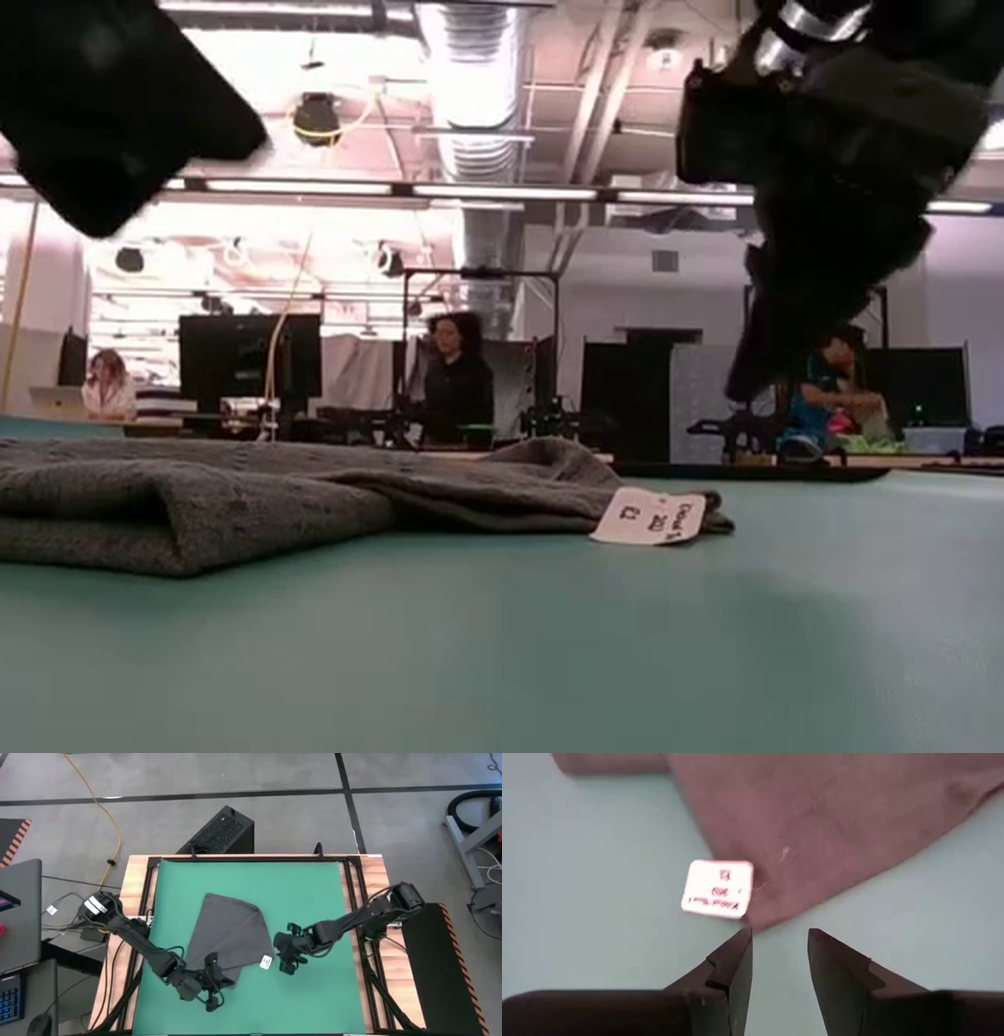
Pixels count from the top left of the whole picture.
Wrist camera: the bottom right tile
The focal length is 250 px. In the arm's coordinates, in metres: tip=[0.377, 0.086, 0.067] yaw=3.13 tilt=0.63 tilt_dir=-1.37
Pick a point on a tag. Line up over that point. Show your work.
Tag: pixel (717, 888)
Spot straight below the gripper: (784, 946)
Error right in the picture ≈ -0.044 m
Error up in the picture ≈ 0.039 m
Picture right, in the arm's axes = (cos(yaw), sin(yaw)) = (cos(3.13), sin(3.13)) = (-1.000, 0.012)
Picture up, in the arm's axes = (-sin(yaw), cos(yaw)) = (-0.012, -1.000)
Move = error right * picture right + error up * picture up = -0.044 * (-1.000, 0.012) + 0.039 * (-0.012, -1.000) = (0.044, -0.040) m
Goal = tip + move = (0.377, 0.086) + (0.044, -0.040) = (0.421, 0.046) m
Length of the move = sqrt(0.044^2 + (-0.040)^2) = 0.059 m
Already lined up (within 0.02 m)? 0.059 >= 0.02, so no
